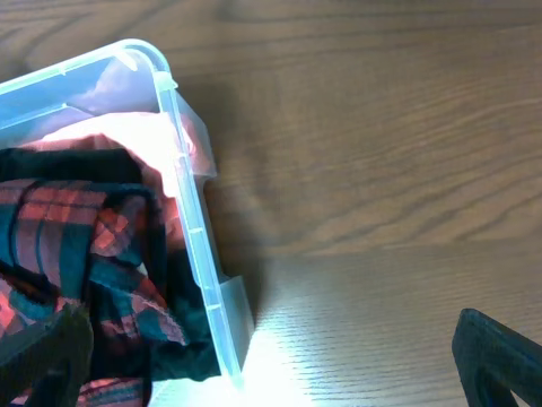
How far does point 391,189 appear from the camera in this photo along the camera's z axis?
35.0 cm

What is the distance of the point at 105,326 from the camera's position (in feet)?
0.876

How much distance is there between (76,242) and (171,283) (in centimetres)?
8.6

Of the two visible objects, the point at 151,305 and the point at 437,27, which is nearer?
the point at 151,305

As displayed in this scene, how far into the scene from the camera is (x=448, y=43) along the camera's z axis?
34.4cm

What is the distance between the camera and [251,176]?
37.1 centimetres

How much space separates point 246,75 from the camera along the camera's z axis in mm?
373

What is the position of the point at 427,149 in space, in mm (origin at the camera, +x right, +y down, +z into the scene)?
(148, -51, 346)

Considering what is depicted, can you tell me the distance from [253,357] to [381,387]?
0.126 meters

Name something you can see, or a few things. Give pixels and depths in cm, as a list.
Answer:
- garment (27, 260): 23.4 cm

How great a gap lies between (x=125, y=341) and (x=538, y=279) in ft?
1.170

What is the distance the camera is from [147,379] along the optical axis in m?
0.264

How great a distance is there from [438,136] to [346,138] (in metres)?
0.086

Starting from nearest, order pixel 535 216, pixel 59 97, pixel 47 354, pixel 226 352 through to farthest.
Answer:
pixel 47 354 < pixel 226 352 < pixel 59 97 < pixel 535 216

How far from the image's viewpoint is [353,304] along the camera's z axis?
0.354 meters

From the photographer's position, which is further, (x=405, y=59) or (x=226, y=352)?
(x=405, y=59)

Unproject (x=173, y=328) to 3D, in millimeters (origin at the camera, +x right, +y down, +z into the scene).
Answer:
(-72, 92, 271)

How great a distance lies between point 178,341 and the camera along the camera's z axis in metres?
0.278
